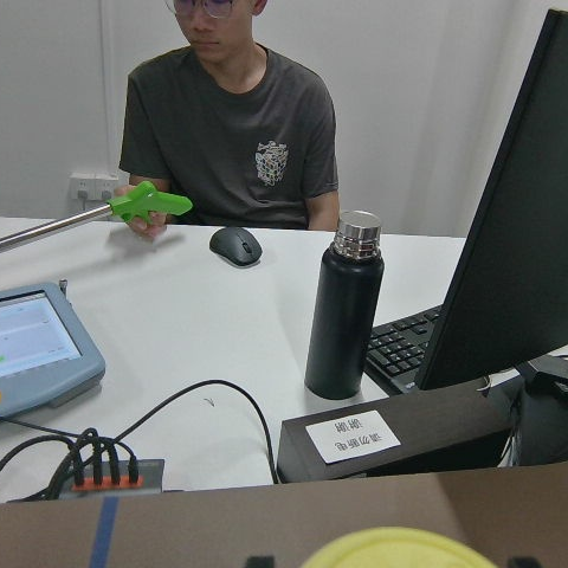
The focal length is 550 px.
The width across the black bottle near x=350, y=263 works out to 66 mm.
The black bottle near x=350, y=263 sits 583 mm from the camera.
